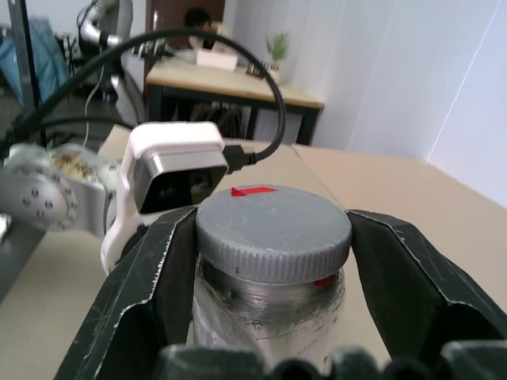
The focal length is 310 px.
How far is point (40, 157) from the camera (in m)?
0.21
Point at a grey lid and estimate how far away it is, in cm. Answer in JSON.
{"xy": [286, 235], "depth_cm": 8.7}
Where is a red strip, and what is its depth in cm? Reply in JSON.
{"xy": [254, 190], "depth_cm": 12.2}
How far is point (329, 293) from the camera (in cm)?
9.2
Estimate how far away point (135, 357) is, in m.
0.06
